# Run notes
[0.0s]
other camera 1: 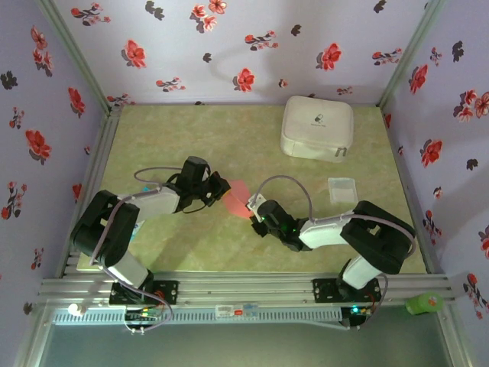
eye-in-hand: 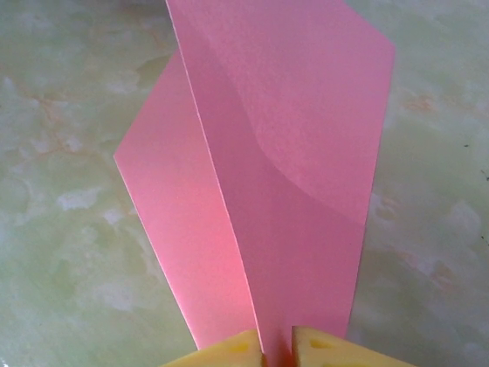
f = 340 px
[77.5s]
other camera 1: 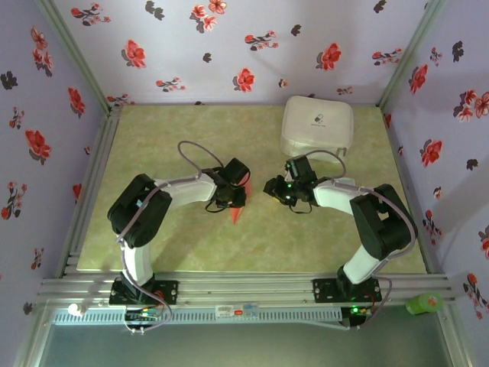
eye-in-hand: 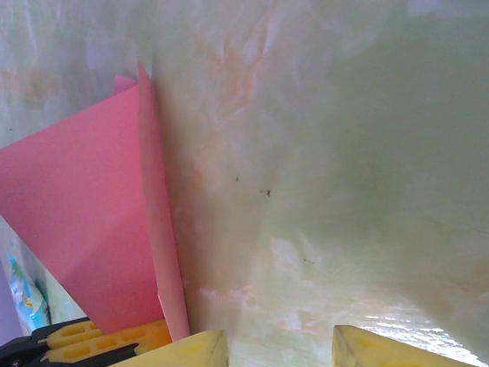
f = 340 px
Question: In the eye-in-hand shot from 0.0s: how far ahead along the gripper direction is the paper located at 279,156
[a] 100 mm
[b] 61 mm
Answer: b

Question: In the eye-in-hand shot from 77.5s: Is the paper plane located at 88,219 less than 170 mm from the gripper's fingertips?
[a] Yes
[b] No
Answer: a

